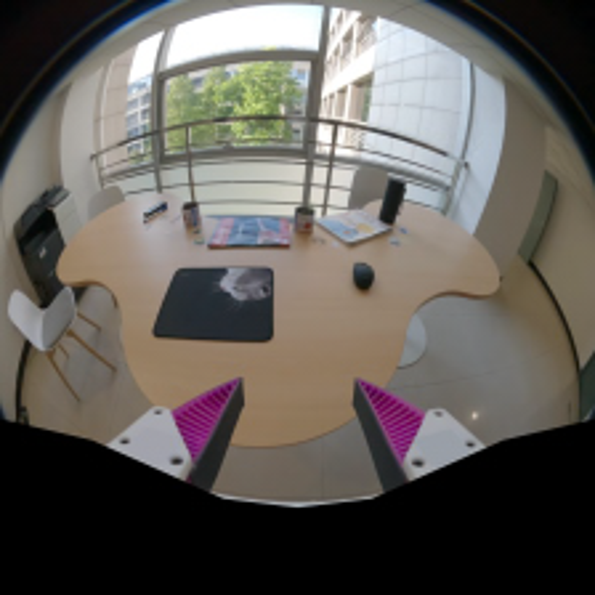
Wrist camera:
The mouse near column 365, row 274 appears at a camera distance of 62.8 centimetres.
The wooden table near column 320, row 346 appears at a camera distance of 49.8 centimetres.
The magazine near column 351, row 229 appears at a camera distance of 85.4 centimetres.
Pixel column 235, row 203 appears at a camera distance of 212.3 centimetres.
